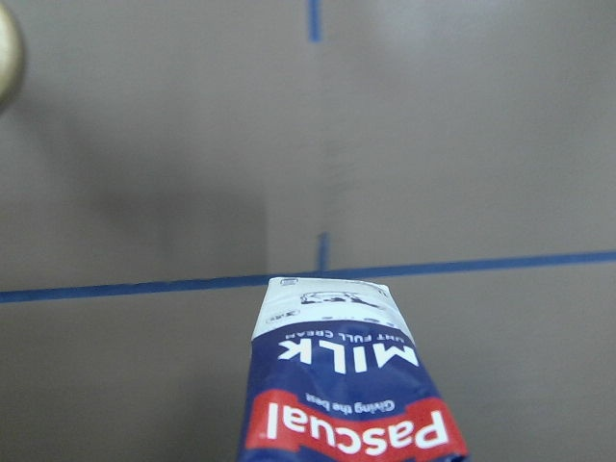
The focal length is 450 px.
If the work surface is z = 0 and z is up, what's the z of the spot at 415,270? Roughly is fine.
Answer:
0 centimeters
